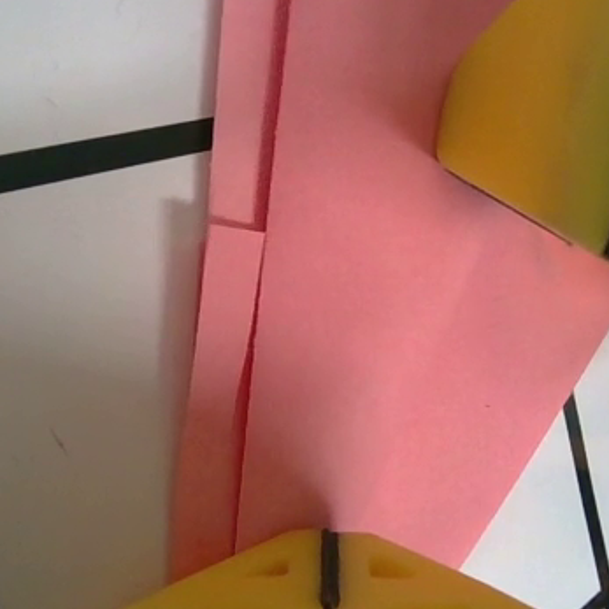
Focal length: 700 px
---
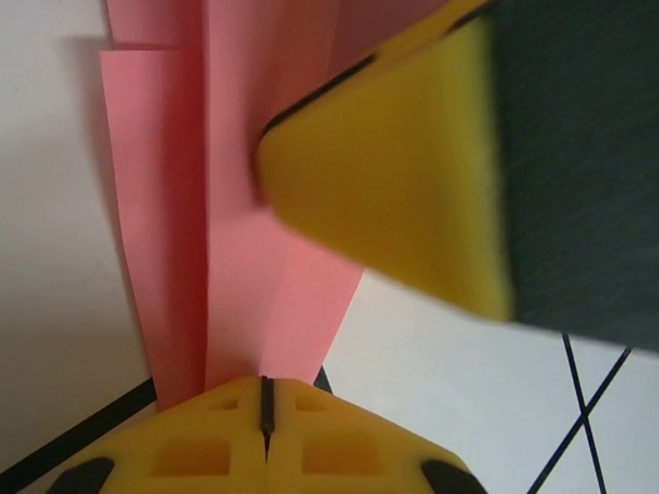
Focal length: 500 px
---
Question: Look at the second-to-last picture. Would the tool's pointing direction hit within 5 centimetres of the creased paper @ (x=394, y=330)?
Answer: yes

